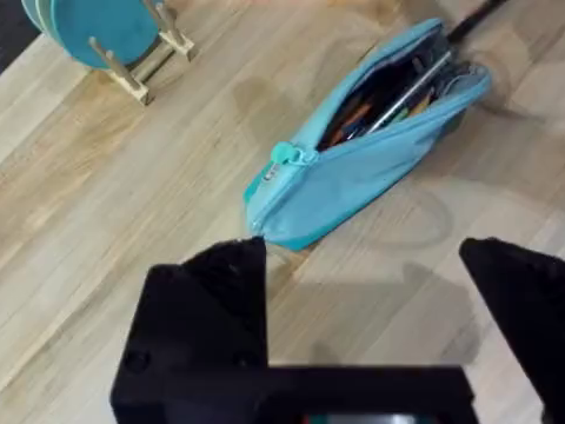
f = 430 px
**Question:** Distance of the spot at (74,35) from the lens? (Unit: inches) A rough figure will do. Digits only.
**Answer:** 15

**Question:** Guess how far the spot at (224,73) is from the lens. (Unit: inches) A rough figure will do. Digits only.
**Answer:** 18

**Question:** Depth-wise, the bag at (365,165) or the spot at (530,54): which comes first?
**Answer:** bag at (365,165)

**Question:** Determine the distance from the bag at (365,165) to the spot at (74,35). (Unit: inches) A rough figure will do. Digits only.
**Answer:** 11

**Question:** What depth would a depth sensor at the camera report for the spot at (390,325)? (Unit: inches) A rough figure will do. Digits only.
**Answer:** 15

**Question:** Estimate the distance from the camera to the spot at (438,310). (Unit: inches) A rough figure will do. Digits only.
**Answer:** 15

**Question:** Report the point-to-point distance between the spot at (530,54) and the spot at (438,310). (Unit: inches) A rough figure will do. Digits only.
**Answer:** 10

**Question:** Find the real distance, not the image one, between the spot at (224,73) and the spot at (95,17). (Unit: inches) A rough figure will do. Digits only.
**Answer:** 5

